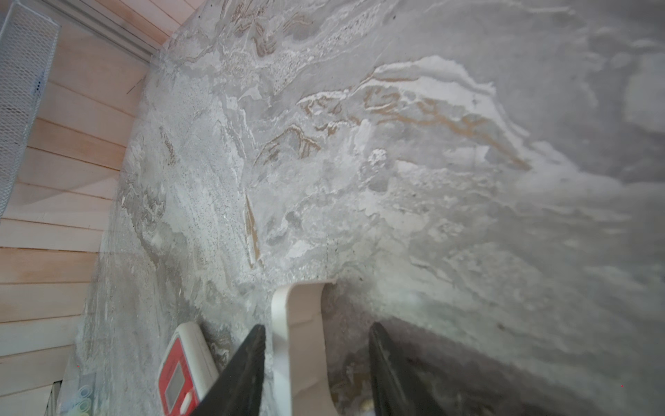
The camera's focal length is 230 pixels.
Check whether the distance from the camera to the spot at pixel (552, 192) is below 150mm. Yes.
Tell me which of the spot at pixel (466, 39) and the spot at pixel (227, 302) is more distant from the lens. The spot at pixel (227, 302).
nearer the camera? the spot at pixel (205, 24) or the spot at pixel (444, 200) The spot at pixel (444, 200).
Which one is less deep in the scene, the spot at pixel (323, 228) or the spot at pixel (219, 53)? The spot at pixel (323, 228).
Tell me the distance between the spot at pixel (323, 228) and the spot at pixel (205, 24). Around 347mm.
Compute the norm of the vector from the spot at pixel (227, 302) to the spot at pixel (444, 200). Around 154mm.
